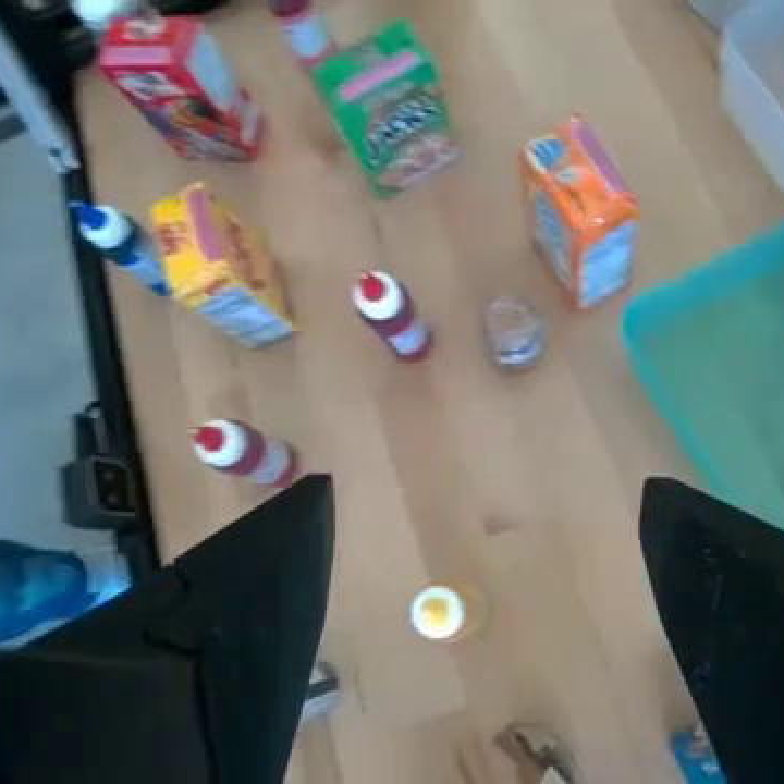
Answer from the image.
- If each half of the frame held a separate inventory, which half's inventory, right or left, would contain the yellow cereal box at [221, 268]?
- Left.
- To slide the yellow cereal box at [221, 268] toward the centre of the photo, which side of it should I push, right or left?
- Left.
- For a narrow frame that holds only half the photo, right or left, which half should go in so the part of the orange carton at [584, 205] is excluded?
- Left.
